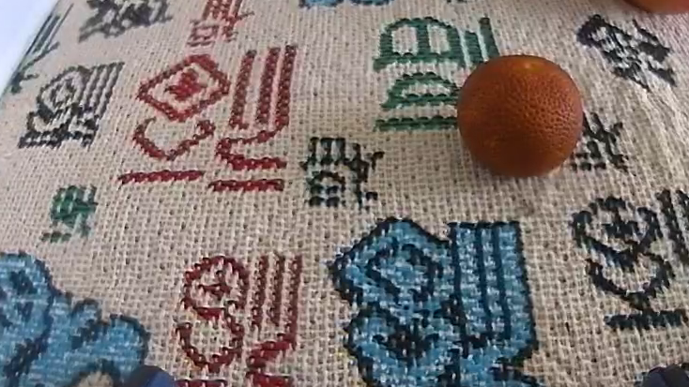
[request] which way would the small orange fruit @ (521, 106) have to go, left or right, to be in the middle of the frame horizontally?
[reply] left
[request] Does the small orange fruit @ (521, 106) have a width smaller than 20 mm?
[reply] no
